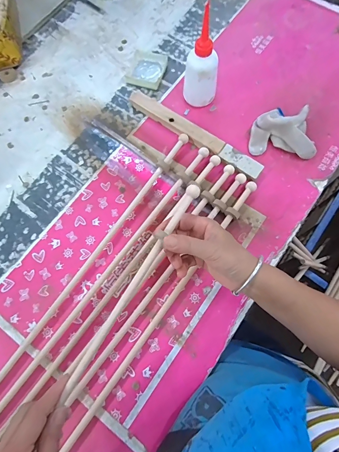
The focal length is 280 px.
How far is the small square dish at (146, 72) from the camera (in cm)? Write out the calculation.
Opposite edges: (130, 64), (164, 73)
Actual span: about 7.4 cm
Apparent span = sqrt((164 - 130)^2 + (73 - 64)^2) = 35 px
Depth = focal length * actual span / apparent span = 280 * 7.4 / 35 = 59.2 cm
